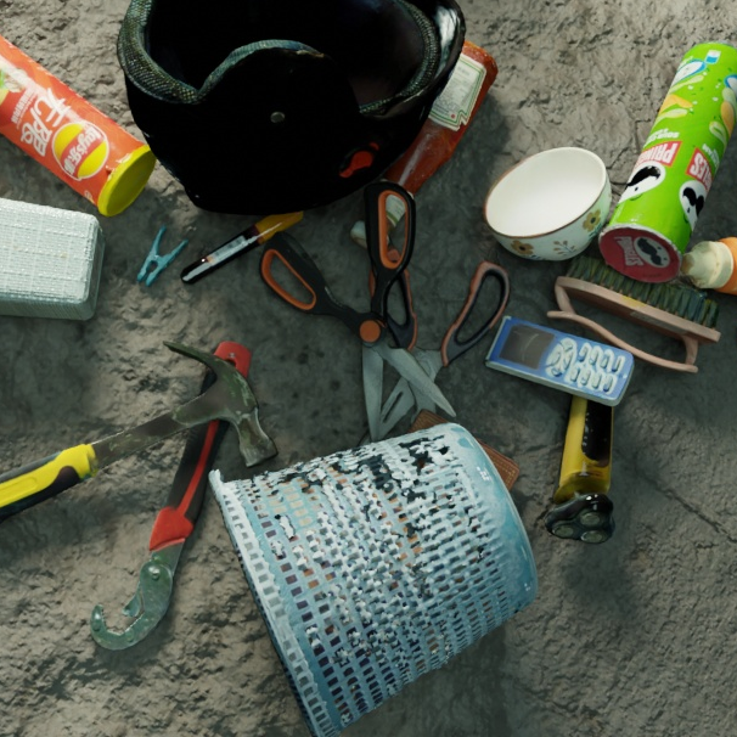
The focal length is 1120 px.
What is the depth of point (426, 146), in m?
0.97
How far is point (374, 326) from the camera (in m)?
0.94
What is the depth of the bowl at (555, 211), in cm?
98.8
